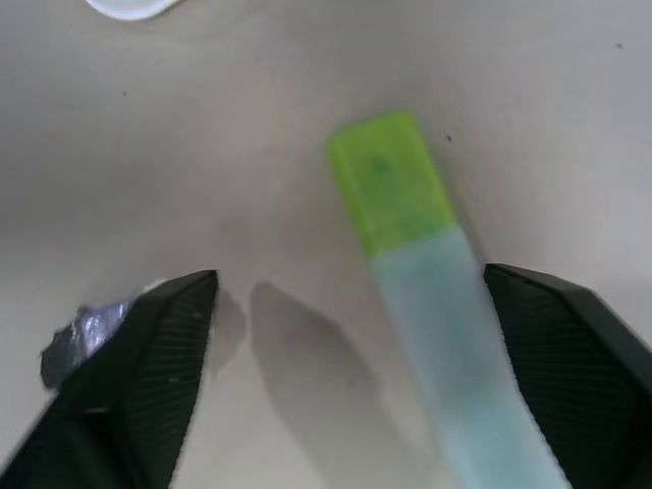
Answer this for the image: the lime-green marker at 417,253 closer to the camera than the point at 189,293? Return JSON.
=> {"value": false}
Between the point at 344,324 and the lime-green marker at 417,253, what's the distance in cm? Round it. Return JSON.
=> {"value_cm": 3}
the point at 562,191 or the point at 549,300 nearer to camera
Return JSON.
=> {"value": "point at 549,300"}
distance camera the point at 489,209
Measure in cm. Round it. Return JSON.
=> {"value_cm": 11}
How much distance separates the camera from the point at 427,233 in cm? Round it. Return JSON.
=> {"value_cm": 11}
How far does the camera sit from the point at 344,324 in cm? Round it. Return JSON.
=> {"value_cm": 11}
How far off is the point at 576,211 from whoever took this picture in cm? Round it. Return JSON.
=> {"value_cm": 11}
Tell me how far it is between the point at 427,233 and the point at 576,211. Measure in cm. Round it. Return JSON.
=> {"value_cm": 4}
